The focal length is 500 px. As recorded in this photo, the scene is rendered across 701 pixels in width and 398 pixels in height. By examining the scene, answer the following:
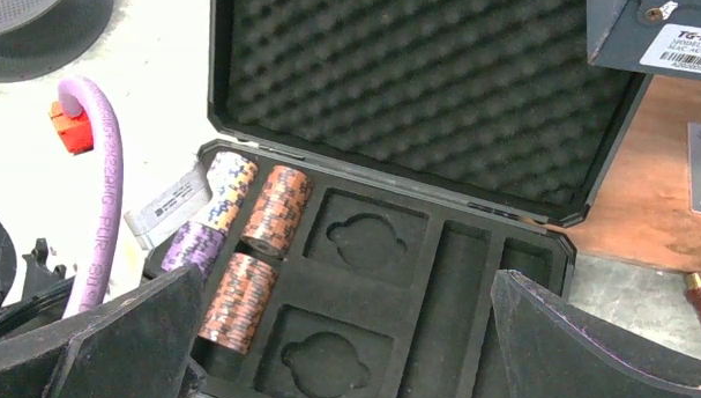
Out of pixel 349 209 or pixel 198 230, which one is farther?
pixel 349 209

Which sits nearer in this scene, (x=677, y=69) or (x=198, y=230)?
(x=677, y=69)

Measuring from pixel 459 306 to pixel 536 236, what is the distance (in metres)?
0.09

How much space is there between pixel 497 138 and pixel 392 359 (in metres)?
0.20

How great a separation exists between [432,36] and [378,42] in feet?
0.14

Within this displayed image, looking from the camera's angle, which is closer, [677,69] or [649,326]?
[677,69]

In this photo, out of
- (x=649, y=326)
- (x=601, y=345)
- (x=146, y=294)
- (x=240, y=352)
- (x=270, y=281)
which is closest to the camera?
(x=601, y=345)

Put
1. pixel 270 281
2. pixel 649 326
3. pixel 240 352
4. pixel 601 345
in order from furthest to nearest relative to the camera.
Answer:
pixel 649 326 → pixel 270 281 → pixel 240 352 → pixel 601 345

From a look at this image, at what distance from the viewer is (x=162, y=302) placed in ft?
0.40

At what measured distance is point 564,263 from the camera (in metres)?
0.40

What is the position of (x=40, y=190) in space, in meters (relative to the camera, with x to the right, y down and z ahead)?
(-0.304, -0.008, 0.498)

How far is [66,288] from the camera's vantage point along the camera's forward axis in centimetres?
22.0

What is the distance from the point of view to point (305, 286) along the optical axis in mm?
393

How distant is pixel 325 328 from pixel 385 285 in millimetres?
57

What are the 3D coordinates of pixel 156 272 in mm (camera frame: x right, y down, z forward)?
(-153, 58, 398)

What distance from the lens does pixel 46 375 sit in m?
0.08

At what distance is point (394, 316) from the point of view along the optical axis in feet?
1.25

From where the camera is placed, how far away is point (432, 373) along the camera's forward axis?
1.249 ft

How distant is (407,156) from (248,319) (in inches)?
7.40

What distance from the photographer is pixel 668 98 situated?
1.666 feet

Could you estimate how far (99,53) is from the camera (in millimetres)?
570

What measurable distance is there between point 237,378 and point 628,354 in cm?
32.9

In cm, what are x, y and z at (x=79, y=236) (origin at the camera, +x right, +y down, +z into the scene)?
(-25.5, 3.5, 47.4)
